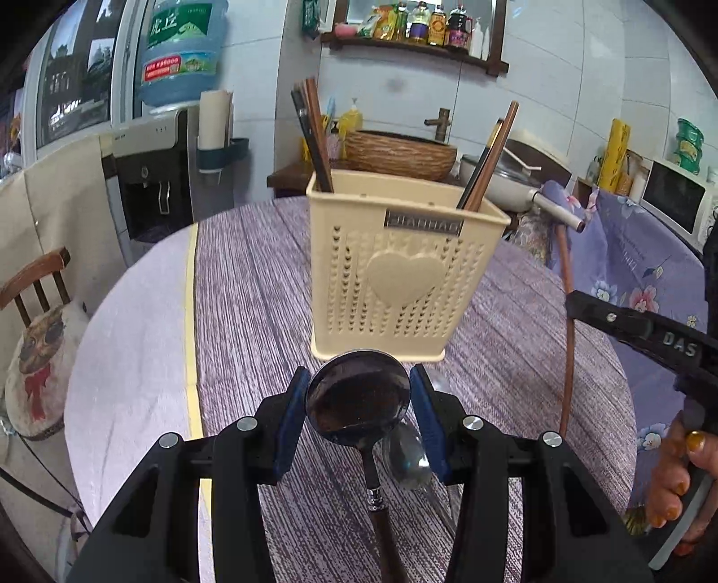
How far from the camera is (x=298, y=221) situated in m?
0.48

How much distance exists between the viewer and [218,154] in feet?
1.92

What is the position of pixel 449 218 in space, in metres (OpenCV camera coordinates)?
(0.057, -0.053, 0.164)

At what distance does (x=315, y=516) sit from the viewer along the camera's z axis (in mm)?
140

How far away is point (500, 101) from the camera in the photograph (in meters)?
0.82

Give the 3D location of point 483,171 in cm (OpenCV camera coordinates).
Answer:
(10.7, -11.2, 20.1)

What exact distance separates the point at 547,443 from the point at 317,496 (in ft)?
0.51

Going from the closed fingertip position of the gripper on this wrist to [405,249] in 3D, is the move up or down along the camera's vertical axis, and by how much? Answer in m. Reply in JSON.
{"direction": "up", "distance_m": 0.069}

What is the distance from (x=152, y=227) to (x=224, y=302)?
2.277 ft

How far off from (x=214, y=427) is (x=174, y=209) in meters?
0.72

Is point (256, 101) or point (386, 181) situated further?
point (256, 101)

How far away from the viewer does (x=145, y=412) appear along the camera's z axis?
0.17m

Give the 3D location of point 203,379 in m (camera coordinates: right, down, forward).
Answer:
(-0.139, 0.070, 0.209)

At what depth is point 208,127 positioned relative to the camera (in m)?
0.52

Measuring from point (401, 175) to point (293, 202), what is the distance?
36.4cm

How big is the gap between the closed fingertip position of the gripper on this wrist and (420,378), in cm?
3.6

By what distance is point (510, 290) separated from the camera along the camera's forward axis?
1.257ft

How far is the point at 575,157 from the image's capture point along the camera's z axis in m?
0.87

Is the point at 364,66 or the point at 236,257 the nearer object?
the point at 236,257

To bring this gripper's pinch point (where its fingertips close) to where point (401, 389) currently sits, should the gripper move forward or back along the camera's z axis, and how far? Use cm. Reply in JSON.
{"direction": "back", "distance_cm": 2.3}

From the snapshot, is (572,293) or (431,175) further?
(431,175)

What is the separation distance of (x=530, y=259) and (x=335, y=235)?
49.3 centimetres

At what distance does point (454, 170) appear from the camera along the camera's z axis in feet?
3.20

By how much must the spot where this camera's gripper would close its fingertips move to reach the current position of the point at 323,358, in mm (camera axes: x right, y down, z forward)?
(-33, 18, 116)

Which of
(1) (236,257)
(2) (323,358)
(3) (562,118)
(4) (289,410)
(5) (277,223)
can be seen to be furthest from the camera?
(3) (562,118)

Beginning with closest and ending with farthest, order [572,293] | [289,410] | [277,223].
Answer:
[289,410] → [572,293] → [277,223]

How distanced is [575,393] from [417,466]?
225 mm
